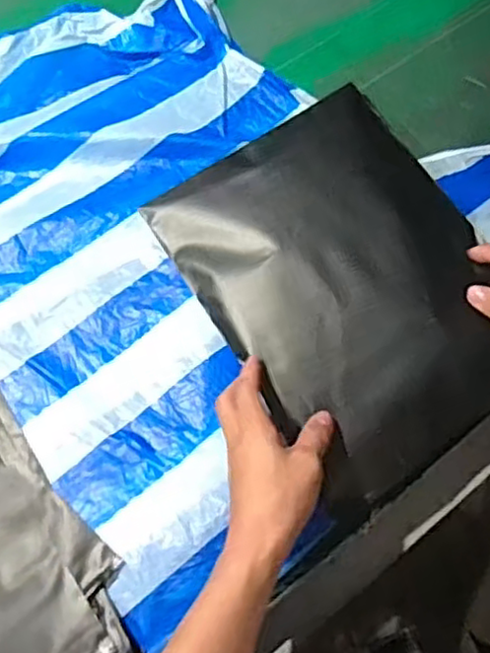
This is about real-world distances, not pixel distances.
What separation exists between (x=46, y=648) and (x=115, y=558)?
0.077 metres

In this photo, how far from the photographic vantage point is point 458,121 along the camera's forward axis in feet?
2.372

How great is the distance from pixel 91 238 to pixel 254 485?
34.0 cm

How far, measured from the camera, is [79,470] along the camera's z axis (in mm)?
612

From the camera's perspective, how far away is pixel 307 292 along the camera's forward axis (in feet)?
1.937

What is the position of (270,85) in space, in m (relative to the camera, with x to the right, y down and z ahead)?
(0.029, -0.279, 0.753)

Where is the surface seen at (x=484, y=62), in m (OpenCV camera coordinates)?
(0.275, -0.303, 0.731)

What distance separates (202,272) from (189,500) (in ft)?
0.644

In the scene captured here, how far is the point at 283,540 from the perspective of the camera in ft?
1.552

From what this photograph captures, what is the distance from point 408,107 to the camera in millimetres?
729

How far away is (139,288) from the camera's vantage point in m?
0.678

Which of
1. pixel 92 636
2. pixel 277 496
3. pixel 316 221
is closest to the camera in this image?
pixel 277 496

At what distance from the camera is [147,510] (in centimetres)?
59.5

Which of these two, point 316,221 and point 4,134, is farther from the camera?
point 4,134

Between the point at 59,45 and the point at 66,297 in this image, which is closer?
the point at 66,297

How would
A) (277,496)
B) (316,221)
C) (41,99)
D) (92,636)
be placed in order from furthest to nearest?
(41,99)
(316,221)
(92,636)
(277,496)

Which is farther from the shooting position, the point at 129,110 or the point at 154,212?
the point at 129,110

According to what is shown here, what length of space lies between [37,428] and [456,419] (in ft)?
1.214

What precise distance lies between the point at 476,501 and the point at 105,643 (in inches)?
38.42

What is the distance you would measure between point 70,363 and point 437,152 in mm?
441

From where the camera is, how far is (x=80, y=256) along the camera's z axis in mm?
691

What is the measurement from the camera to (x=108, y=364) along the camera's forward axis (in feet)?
2.136

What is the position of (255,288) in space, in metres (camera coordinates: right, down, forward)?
(0.010, -0.035, 0.598)
